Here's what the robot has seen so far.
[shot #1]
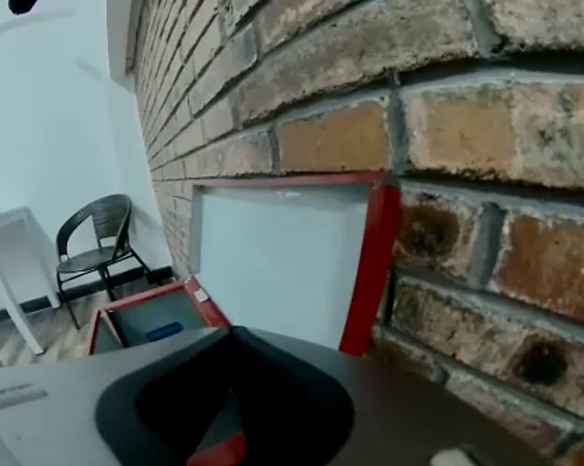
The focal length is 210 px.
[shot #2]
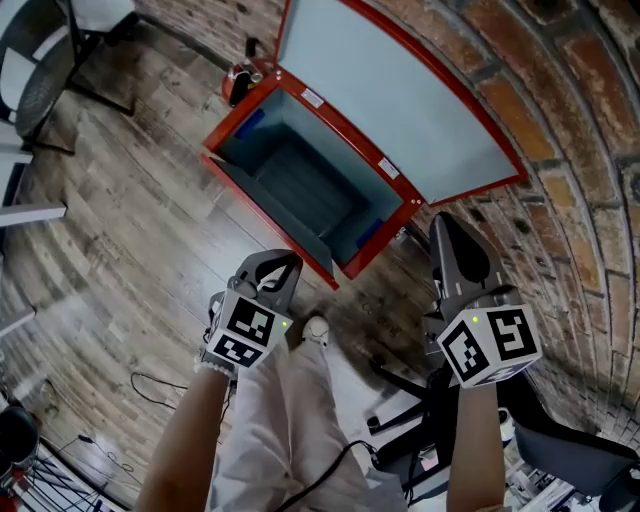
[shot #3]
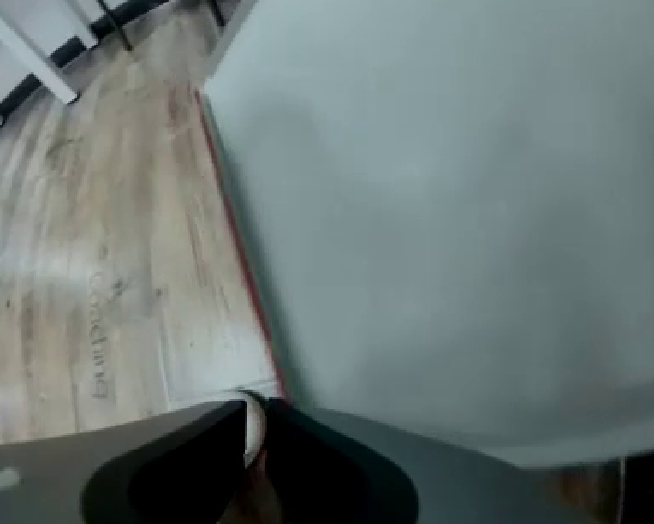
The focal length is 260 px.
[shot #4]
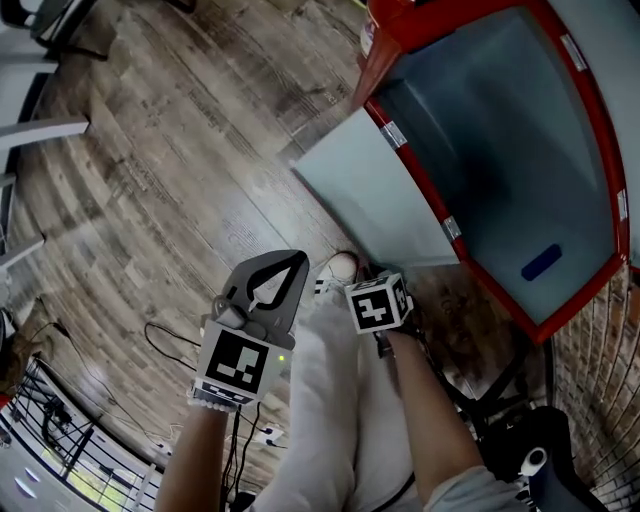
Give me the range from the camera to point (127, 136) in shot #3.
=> 0.425m.
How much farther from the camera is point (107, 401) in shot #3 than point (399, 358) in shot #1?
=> 0.093m.
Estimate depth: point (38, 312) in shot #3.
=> 0.297m.
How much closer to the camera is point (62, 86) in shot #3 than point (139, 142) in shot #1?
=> 0.555m.
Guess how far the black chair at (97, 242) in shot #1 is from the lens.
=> 0.977m.
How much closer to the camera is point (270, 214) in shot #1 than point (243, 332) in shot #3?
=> 0.067m.
